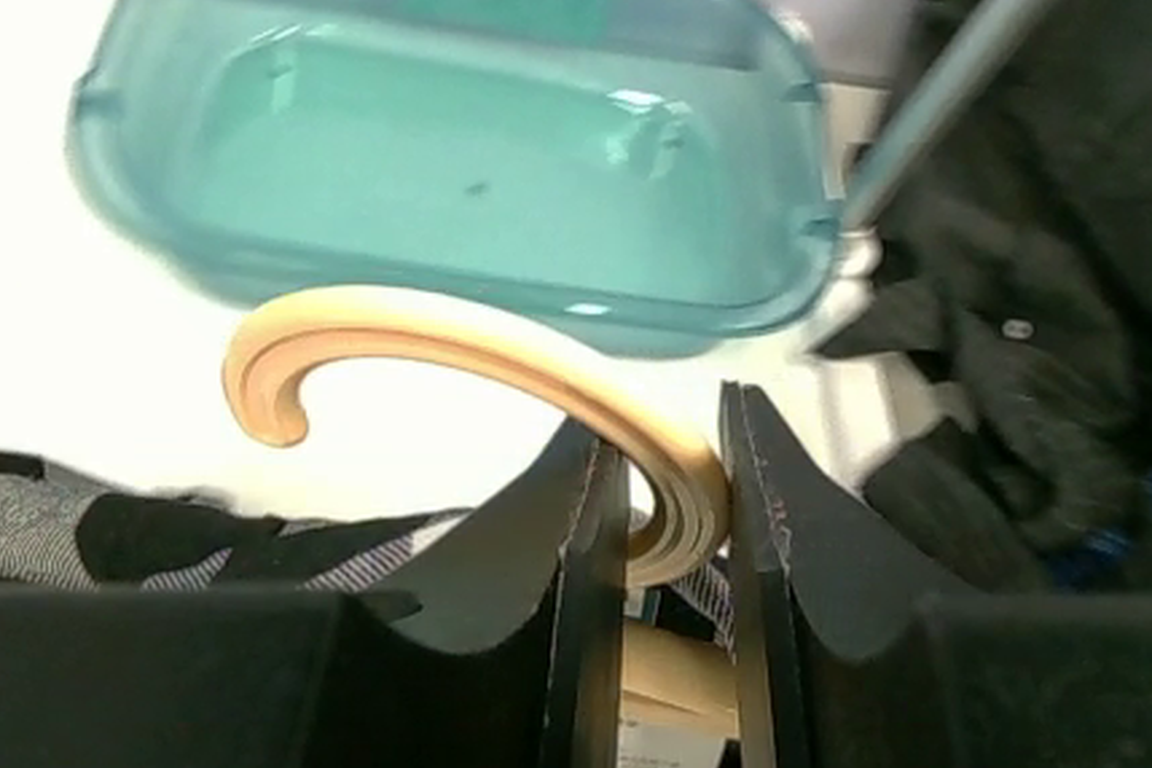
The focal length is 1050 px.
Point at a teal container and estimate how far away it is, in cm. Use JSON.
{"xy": [345, 89], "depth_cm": 60.4}
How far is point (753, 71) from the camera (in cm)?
65.3
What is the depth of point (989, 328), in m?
0.540
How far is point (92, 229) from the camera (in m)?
0.508
